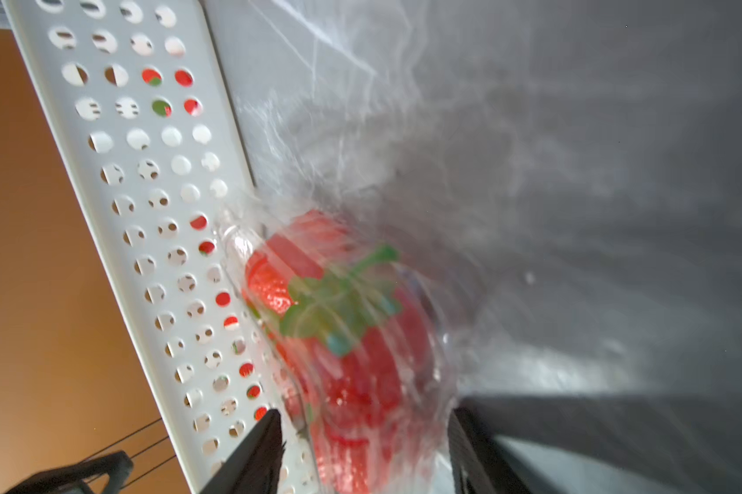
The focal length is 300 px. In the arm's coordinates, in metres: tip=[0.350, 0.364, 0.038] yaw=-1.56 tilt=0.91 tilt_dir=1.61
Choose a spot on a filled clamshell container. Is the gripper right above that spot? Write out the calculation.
Filled clamshell container: pixel (424, 327)
Where the gripper would land: (368, 425)
Gap right in the picture ≈ 0.002 m
Gap up in the picture ≈ 0.029 m
Picture right, in the arm's axes = (cos(yaw), sin(yaw)) = (cos(-1.56), sin(-1.56)) = (0.011, -1.000)
Picture up, in the arm's axes = (-sin(yaw), cos(yaw)) = (1.000, 0.011)
Move = gap right × picture right + gap up × picture up = 0.002 × (0.011, -1.000) + 0.029 × (1.000, 0.011) = (0.029, -0.002) m
Target = tip + move = (0.350, 0.364) + (0.029, -0.002) = (0.379, 0.362) m
Distance to move = √(0.029² + (-0.002)²) = 0.029 m
Lined up (within 0.02 m)? 0.029 ≥ 0.02, so no
